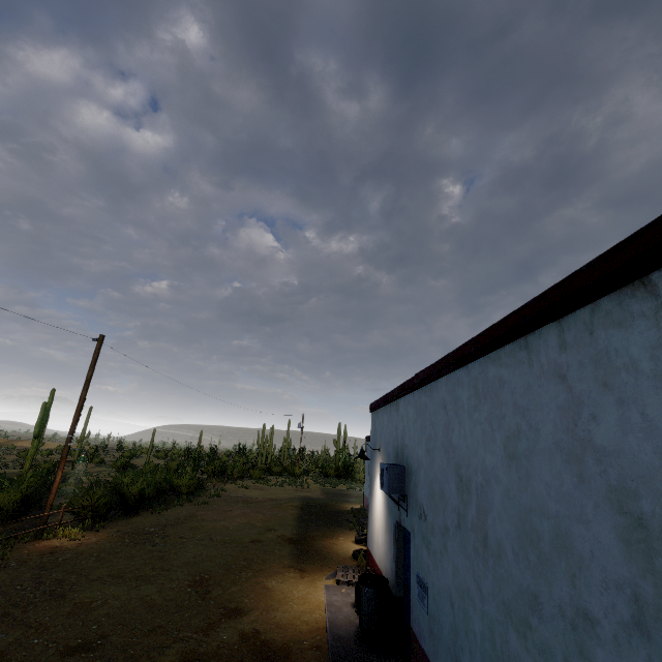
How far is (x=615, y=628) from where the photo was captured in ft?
6.81

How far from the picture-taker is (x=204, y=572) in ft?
30.1

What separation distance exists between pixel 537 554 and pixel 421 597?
137 inches

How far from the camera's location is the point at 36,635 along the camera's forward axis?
6.04 metres

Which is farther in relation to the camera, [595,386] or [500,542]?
[500,542]

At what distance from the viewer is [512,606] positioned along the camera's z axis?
3.09 m

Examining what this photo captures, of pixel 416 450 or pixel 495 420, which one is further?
pixel 416 450

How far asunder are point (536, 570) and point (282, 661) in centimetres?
554

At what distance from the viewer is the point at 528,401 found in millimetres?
3131

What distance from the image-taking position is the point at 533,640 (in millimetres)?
2781

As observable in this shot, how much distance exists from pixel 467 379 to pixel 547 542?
6.70 ft

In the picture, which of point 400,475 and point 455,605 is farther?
point 400,475

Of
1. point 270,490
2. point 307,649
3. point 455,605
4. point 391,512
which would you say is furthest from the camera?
point 270,490

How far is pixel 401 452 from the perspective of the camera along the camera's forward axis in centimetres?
728

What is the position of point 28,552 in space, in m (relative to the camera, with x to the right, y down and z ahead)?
(-9.43, 6.91, 10.31)

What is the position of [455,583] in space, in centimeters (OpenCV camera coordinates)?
(160, 324, 424)

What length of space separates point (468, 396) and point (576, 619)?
2.33 meters

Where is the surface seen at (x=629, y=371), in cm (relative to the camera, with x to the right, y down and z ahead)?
(193, 26, 214)

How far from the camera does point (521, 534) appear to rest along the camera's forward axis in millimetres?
3049

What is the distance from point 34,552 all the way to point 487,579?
44.6 feet

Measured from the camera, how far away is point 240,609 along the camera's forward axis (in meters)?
7.48

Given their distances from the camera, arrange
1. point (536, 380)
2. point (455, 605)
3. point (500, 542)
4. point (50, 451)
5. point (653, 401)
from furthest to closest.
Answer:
1. point (50, 451)
2. point (455, 605)
3. point (500, 542)
4. point (536, 380)
5. point (653, 401)

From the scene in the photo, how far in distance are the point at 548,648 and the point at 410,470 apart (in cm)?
398
